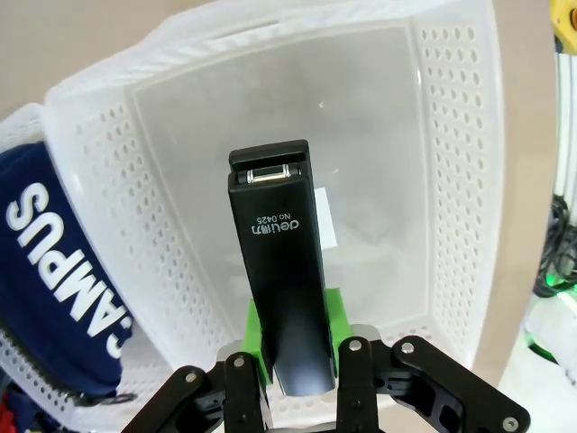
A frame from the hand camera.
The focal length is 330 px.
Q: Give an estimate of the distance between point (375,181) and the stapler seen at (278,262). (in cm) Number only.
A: 13.6
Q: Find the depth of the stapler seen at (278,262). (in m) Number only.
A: 0.111
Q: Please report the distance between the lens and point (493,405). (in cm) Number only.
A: 6.8
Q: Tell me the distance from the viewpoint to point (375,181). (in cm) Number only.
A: 22.4
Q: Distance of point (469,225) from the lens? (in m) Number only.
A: 0.189
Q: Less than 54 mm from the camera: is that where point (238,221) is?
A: no
